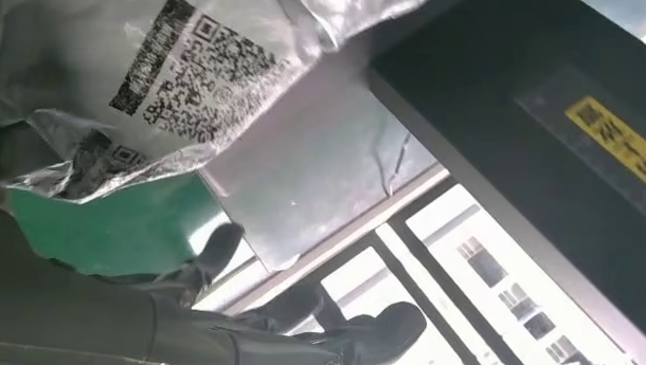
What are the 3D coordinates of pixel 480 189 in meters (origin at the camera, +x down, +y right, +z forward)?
(0.005, 0.106, 0.315)

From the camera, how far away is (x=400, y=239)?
353.2 cm

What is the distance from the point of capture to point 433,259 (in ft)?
11.252

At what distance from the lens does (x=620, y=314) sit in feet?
0.844

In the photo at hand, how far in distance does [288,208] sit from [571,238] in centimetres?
33.6

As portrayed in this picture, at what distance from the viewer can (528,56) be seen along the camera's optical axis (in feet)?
1.110

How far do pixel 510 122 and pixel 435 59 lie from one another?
0.074 metres

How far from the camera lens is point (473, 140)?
31.7 centimetres

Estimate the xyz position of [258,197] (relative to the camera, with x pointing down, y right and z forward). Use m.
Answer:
(0.016, -0.069, 0.487)

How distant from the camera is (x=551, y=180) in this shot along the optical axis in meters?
0.296

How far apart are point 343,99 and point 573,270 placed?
20.3 cm

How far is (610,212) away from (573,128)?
61mm

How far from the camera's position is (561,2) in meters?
0.354

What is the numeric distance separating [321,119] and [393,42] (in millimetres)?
80

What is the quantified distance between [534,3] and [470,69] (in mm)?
76

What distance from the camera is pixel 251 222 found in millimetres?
523

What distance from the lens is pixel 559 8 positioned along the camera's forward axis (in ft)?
1.155

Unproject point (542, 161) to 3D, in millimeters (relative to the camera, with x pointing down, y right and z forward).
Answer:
(-13, 142, 302)
